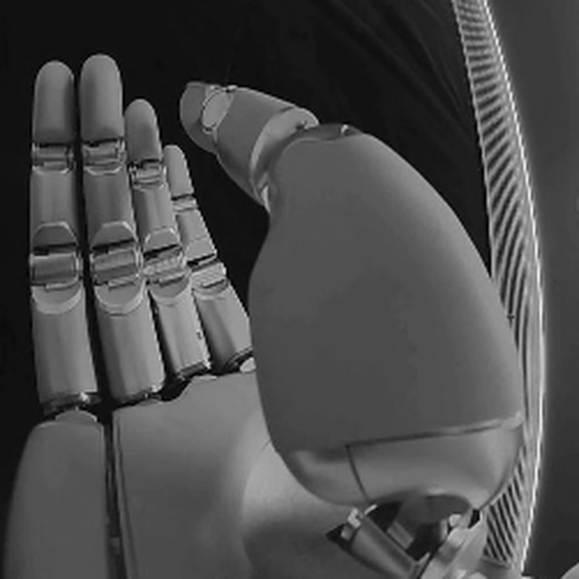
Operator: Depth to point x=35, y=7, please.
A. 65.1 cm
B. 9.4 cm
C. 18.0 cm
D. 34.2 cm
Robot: D.
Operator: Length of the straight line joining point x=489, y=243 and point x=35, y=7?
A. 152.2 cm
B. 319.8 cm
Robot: A.
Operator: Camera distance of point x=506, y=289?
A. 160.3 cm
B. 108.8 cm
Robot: B.
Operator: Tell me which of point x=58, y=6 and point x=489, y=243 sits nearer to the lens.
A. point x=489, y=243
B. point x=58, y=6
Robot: B.
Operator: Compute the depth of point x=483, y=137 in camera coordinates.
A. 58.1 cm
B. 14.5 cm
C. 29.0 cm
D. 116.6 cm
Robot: D.
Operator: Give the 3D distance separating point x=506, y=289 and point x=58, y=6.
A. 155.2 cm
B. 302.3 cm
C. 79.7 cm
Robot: A.
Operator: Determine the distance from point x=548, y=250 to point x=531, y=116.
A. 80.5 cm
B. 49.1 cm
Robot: B.
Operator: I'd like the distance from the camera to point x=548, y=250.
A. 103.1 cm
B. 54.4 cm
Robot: A.
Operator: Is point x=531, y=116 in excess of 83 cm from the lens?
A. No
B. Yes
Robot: B.
